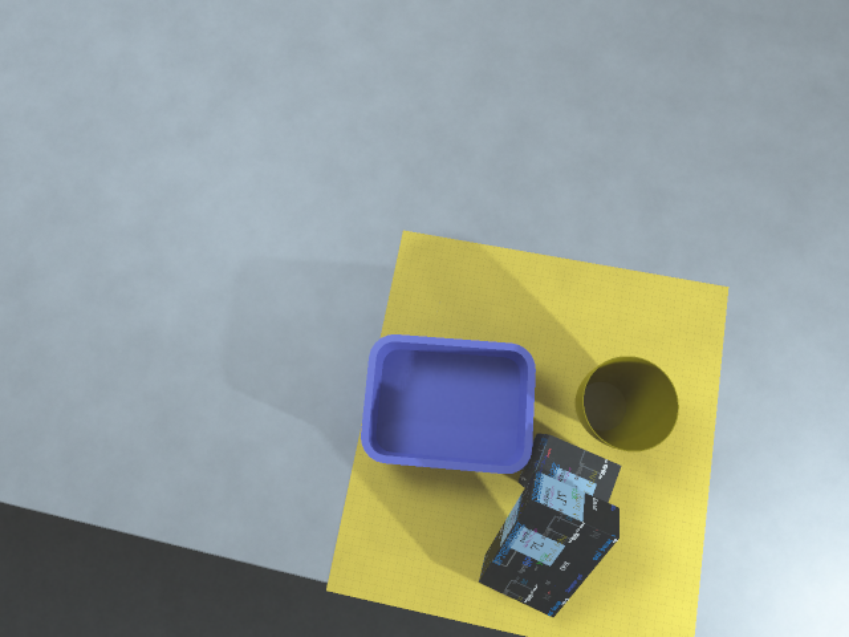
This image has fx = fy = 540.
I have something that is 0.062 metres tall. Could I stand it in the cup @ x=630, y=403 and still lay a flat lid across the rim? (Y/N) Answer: Y
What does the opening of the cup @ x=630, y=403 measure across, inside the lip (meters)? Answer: 0.093 metres
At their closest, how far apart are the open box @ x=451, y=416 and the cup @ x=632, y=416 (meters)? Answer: 0.045 metres
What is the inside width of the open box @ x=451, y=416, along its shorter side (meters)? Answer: 0.122 metres
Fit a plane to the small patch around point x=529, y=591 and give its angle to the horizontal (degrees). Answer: 43°
